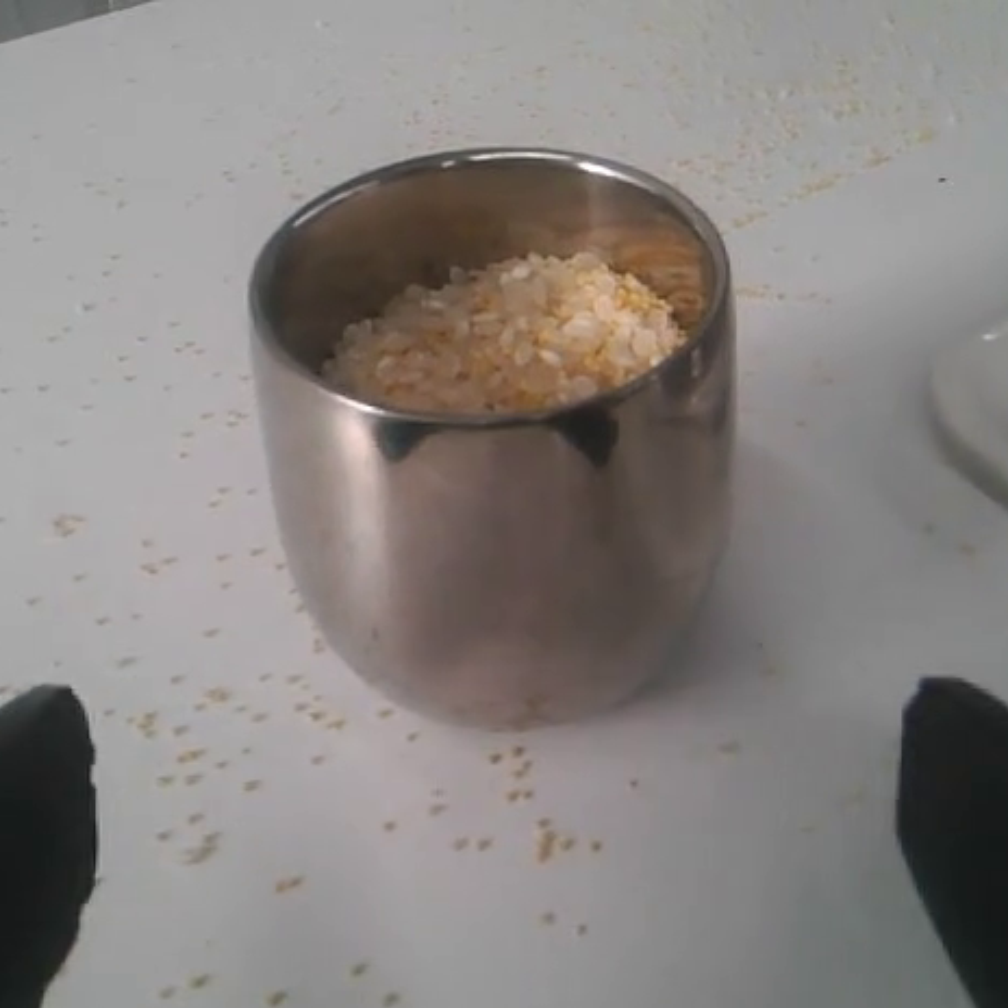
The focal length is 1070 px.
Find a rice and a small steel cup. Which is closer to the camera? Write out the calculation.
Rice: pixel (535, 331), depth ≈ 17.5 cm
Small steel cup: pixel (507, 570), depth ≈ 14.5 cm
Comparison: 14.5 < 17.5
Closer to the camera: small steel cup
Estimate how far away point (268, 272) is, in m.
0.16
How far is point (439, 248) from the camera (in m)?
0.18
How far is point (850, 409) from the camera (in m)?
0.24
